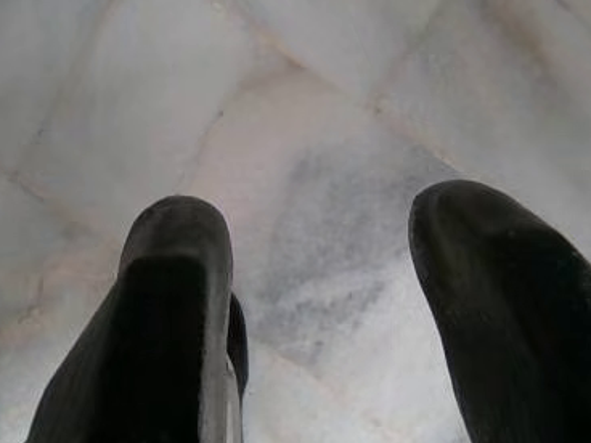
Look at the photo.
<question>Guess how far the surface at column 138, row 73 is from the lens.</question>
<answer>around 24.5 in</answer>
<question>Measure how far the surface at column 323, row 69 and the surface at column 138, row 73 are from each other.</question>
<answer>around 7.1 in</answer>
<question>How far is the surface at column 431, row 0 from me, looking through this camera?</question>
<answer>around 25.2 in</answer>
